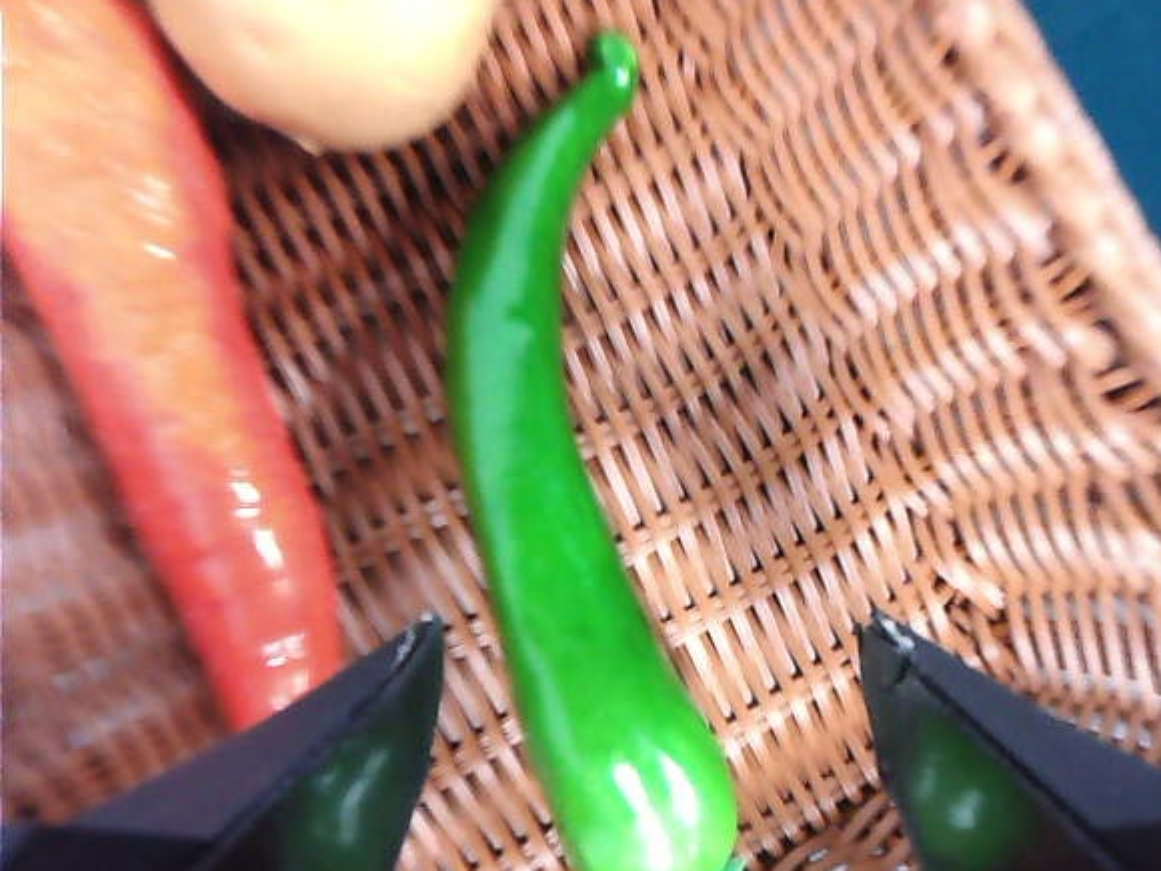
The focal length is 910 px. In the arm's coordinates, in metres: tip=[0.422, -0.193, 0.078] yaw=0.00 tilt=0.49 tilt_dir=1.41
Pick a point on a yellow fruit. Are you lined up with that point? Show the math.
Yellow fruit: at (331, 49)
Spot straight below the gripper: (644, 636)
Offset right in the image ≈ -0.052 m
Offset up in the image ≈ 0.096 m
Image right, in the arm's axes = (cos(yaw), sin(yaw)) = (cos(0.00), sin(0.00)) = (1.000, 0.000)
Image up, in the arm's axes = (-sin(yaw), cos(yaw)) = (0.000, 1.000)
Move = offset right × image right + offset up × image up = -0.052 × (1.000, 0.000) + 0.096 × (0.000, 1.000) = (-0.052, 0.096) m
Goal = tip + move = (0.422, -0.193) + (-0.052, 0.096) = (0.370, -0.097) m
Length of the move = √((-0.052)² + 0.096²) = 0.109 m
Lined up (within 0.02 m)? 0.109 ≥ 0.02, so no
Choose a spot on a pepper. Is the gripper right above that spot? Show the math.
Pepper: at (551, 561)
Spot straight below the gripper: (644, 636)
Offset right in the image ≈ -0.016 m
Offset up in the image ≈ 0.012 m
Image right, in the arm's axes = (cos(yaw), sin(yaw)) = (cos(0.00), sin(0.00)) = (1.000, 0.000)
Image up, in the arm's axes = (-sin(yaw), cos(yaw)) = (0.000, 1.000)
Move = offset right × image right + offset up × image up = -0.016 × (1.000, 0.000) + 0.012 × (0.000, 1.000) = (-0.016, 0.012) m
Goal = tip + move = (0.422, -0.193) + (-0.016, 0.012) = (0.406, -0.181) m
Length of the move = √((-0.016)² + 0.012²) = 0.02000 m
Lined up (within 0.02 m)? 0.02000 ≥ 0.02, so no
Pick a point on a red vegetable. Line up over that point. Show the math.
Red vegetable: at (171, 381)
Spot straight below the gripper: (644, 636)
Offset right in the image ≈ -0.079 m
Offset up in the image ≈ 0.042 m
Image right, in the arm's axes = (cos(yaw), sin(yaw)) = (cos(0.00), sin(0.00)) = (1.000, 0.000)
Image up, in the arm's axes = (-sin(yaw), cos(yaw)) = (0.000, 1.000)
Move = offset right × image right + offset up × image up = -0.079 × (1.000, 0.000) + 0.042 × (0.000, 1.000) = (-0.079, 0.042) m
Goal = tip + move = (0.422, -0.193) + (-0.079, 0.042) = (0.343, -0.151) m
Length of the move = √((-0.079)² + 0.042²) = 0.089 m
Lined up before moving (within 0.02 m)? 0.089 ≥ 0.02, so no
